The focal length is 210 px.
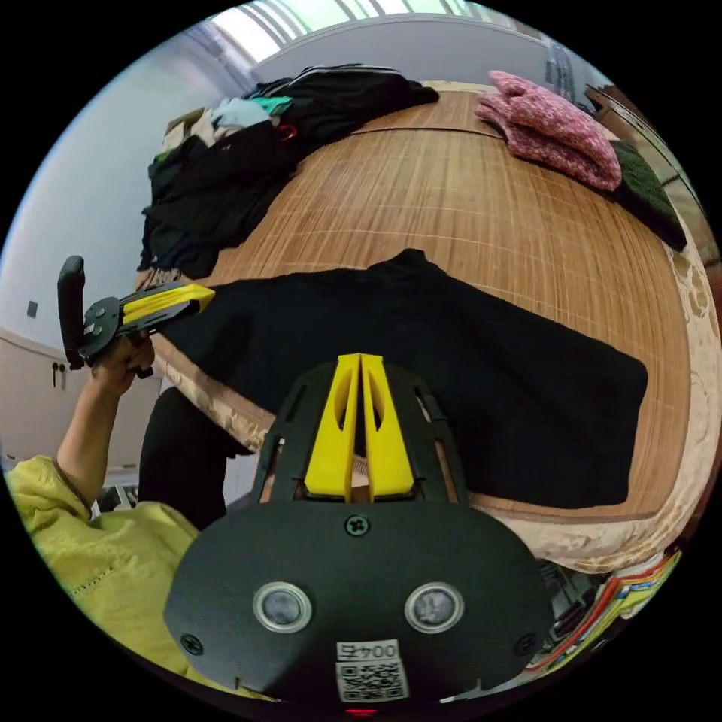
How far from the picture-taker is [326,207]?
41.8 centimetres

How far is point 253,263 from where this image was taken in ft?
1.492

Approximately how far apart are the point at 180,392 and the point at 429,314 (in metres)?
0.721

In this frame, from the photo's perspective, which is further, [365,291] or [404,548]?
[365,291]

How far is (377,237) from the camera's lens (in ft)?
1.177

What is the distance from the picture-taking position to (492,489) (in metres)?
0.208

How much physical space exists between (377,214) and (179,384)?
0.696 m

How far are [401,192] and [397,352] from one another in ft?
1.237

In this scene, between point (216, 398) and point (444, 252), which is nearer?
point (444, 252)

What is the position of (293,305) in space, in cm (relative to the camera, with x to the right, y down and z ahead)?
(-12.5, -11.2, 36.0)

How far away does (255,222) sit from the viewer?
1.590 ft

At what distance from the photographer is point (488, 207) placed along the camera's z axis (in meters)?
0.298

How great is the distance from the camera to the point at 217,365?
1.323ft

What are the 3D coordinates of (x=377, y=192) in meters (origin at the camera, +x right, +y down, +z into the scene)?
(0.034, -0.402, 0.383)

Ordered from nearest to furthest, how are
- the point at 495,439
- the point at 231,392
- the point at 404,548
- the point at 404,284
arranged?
the point at 404,548
the point at 495,439
the point at 404,284
the point at 231,392

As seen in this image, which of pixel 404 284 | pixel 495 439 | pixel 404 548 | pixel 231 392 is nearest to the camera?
pixel 404 548

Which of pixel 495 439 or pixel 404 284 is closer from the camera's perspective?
pixel 495 439

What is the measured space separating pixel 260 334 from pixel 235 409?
16.5 centimetres

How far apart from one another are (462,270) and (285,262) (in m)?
0.365

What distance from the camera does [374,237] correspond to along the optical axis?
0.361 metres

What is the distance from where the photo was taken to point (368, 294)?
32.2 cm

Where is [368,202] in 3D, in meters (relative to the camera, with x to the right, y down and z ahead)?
(0.013, -0.366, 0.384)

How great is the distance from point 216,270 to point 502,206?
0.763 m
